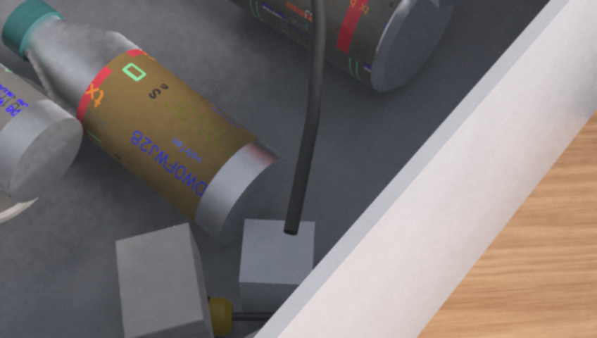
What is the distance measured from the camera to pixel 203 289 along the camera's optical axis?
464 mm

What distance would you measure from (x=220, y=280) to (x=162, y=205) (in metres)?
0.052

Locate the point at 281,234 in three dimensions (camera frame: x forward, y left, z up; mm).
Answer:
(480, 8, -30)

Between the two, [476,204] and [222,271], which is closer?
[476,204]

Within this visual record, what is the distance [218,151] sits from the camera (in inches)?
18.81

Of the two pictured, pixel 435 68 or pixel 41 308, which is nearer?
pixel 41 308

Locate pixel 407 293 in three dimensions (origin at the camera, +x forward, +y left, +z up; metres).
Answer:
(0.422, -0.044, -0.050)

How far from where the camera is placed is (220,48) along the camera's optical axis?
22.90 inches

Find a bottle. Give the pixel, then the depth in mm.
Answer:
(149,120), 485 mm

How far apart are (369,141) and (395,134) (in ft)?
0.047

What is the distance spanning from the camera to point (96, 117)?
1.623ft

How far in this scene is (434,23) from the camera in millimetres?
547

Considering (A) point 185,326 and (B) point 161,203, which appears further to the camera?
(B) point 161,203

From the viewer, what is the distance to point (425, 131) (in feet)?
1.804

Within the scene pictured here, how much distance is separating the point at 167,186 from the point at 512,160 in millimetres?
157

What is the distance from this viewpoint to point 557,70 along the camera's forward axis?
42.5 cm

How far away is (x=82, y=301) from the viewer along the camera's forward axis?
19.61 inches

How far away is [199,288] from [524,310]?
0.517ft
